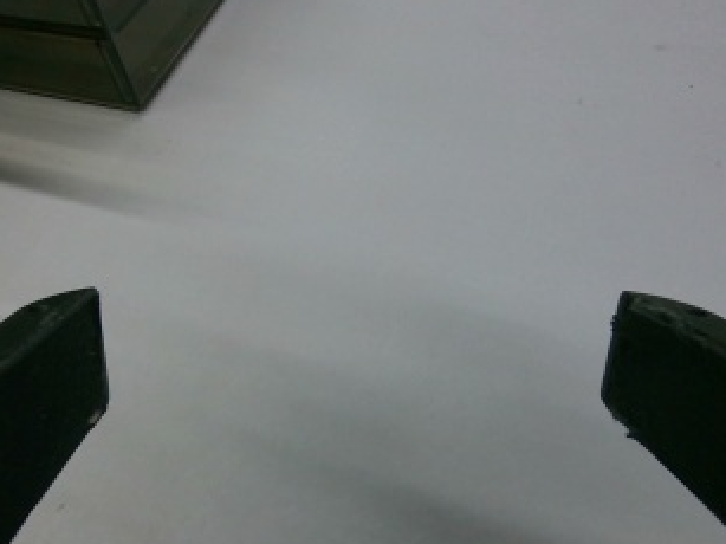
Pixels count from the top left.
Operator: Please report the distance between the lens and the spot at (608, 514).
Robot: Depth: 0.132 metres.
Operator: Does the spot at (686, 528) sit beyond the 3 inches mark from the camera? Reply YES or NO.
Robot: YES
